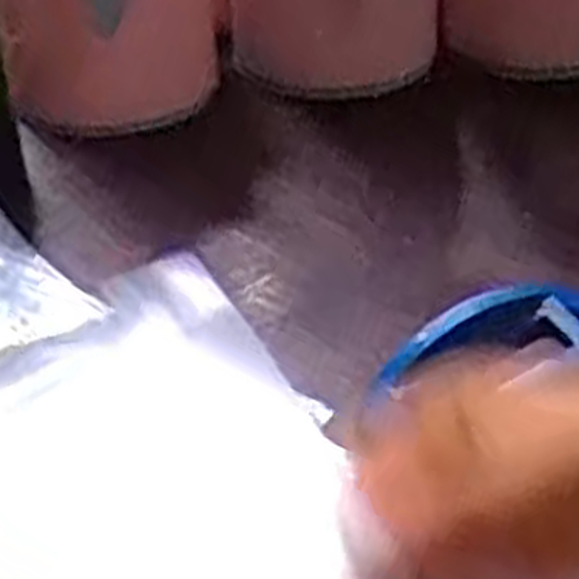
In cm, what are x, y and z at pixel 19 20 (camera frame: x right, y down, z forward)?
(-17.0, -16.9, 75.2)

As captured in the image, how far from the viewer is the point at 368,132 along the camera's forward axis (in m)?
0.74

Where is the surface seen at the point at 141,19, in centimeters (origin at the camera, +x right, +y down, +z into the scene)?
(-9.5, -17.2, 76.0)

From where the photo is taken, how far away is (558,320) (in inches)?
19.94

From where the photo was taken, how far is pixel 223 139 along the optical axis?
0.73 metres

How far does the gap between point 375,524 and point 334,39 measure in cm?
67.5

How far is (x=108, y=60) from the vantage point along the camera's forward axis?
0.77 meters

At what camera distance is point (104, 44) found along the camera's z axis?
760mm

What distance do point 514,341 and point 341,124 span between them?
273 mm

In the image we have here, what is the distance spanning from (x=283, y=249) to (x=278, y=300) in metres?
0.04

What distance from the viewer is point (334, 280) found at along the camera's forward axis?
620 mm

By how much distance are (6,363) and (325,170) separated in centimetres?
23.5

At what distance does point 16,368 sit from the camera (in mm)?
545

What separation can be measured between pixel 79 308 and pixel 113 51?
0.25 meters

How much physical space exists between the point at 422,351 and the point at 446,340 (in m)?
0.01

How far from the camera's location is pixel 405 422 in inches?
19.77

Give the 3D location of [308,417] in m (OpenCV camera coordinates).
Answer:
(0.008, 0.056, 0.507)

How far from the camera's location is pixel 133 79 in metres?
0.78
